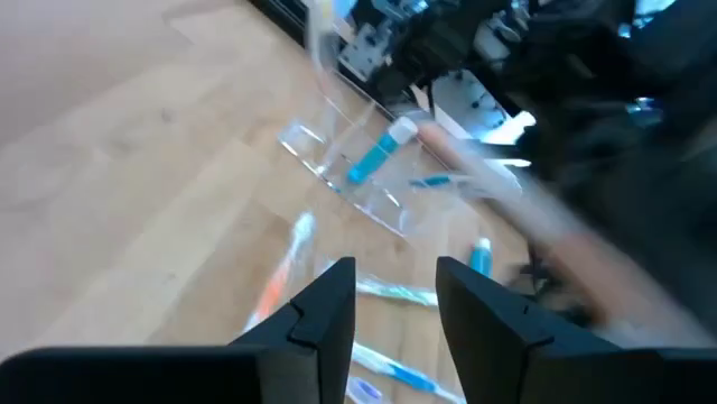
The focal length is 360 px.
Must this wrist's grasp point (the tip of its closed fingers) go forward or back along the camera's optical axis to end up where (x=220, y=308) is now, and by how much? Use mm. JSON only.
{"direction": "forward", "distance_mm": 144}

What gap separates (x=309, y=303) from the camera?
0.07 metres

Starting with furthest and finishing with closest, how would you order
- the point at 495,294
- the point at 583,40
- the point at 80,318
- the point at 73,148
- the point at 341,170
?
the point at 341,170 → the point at 73,148 → the point at 583,40 → the point at 80,318 → the point at 495,294

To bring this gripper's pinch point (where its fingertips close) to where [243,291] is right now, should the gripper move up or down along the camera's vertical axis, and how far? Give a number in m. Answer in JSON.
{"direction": "down", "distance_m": 0.045}

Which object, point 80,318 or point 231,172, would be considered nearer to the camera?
point 80,318

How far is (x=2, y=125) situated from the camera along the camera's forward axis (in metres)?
0.23

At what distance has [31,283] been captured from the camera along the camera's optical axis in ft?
0.65

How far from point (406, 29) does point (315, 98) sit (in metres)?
0.16

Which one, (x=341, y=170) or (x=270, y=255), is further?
(x=341, y=170)

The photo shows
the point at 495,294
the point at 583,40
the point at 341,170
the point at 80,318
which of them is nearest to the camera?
the point at 495,294

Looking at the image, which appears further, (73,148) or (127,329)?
(73,148)

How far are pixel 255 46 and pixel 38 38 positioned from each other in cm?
21.6

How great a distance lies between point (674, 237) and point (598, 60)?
0.14m

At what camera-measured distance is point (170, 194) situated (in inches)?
10.87

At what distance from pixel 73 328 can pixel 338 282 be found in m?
0.20

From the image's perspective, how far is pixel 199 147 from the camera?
31.6cm

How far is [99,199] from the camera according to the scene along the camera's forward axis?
0.24 meters

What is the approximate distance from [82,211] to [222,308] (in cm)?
11.0

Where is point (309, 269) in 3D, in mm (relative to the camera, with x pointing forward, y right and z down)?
(318, -45, 56)

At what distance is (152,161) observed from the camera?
0.924 feet

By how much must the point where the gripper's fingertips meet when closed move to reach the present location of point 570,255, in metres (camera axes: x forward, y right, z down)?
(0.045, 0.079, 0.002)

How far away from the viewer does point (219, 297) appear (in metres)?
0.26

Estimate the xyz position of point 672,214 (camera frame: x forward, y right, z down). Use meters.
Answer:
(0.130, 0.113, 0.003)

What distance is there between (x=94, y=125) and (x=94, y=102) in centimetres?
2.2

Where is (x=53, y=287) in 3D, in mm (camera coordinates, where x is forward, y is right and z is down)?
(203, -175, 47)

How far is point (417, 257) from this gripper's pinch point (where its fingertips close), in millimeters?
317

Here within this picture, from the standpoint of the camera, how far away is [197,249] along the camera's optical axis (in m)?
0.27
